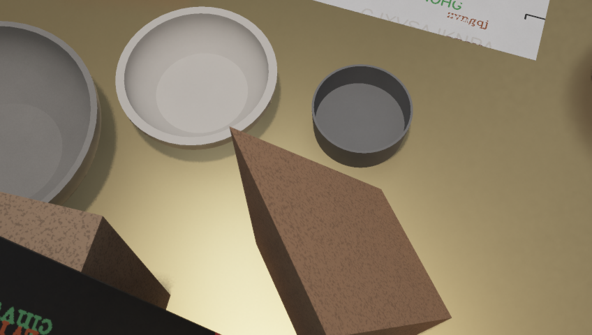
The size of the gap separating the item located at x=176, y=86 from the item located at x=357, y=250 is 5.0 cm.
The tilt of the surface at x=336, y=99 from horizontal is 0 deg.
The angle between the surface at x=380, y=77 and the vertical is 3 deg.
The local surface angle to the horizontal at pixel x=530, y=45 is 0 deg.
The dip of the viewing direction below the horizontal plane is 66 deg.
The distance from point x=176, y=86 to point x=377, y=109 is 11.5 cm.
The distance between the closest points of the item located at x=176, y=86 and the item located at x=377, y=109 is 2.1 cm.
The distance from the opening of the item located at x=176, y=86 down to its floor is 2.1 cm.
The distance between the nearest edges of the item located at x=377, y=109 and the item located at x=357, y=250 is 1.4 cm.
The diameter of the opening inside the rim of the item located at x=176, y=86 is 7.8 cm.
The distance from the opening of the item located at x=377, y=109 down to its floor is 1.6 cm.
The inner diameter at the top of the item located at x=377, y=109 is 5.2 cm.
